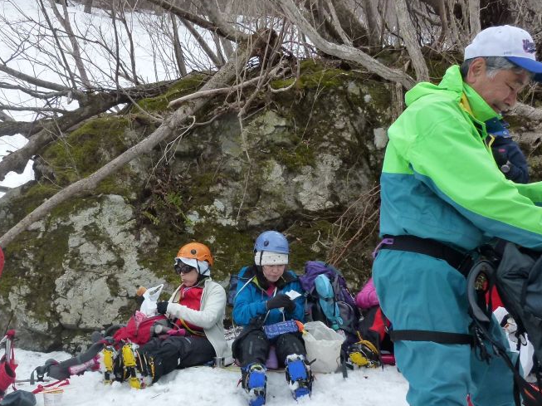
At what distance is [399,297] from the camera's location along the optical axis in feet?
7.21

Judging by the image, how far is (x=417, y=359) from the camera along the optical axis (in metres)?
2.13

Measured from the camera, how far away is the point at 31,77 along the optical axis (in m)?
6.78

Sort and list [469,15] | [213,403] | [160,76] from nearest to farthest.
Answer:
1. [213,403]
2. [469,15]
3. [160,76]

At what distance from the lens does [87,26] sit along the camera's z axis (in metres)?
7.03

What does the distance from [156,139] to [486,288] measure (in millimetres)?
4683

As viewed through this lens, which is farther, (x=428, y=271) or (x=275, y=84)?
(x=275, y=84)

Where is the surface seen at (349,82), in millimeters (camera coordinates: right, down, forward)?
(1026, -1590, 6943)

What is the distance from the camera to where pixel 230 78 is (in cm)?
690

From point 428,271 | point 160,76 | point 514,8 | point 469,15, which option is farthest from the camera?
point 160,76

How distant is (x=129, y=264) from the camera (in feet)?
19.4

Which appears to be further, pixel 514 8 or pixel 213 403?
pixel 514 8

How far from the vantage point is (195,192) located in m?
6.56

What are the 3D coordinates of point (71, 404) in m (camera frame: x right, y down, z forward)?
(-1.63, 1.65, 3.76)

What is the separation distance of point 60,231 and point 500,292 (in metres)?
5.32

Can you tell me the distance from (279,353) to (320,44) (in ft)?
10.2

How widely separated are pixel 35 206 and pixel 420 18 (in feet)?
19.8

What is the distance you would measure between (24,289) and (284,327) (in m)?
3.37

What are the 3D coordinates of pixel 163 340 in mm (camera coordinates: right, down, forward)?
(-1006, 1284, 4431)

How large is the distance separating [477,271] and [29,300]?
5.24m

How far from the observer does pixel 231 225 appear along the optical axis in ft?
20.9

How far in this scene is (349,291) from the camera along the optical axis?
577 centimetres

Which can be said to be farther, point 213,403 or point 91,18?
point 91,18
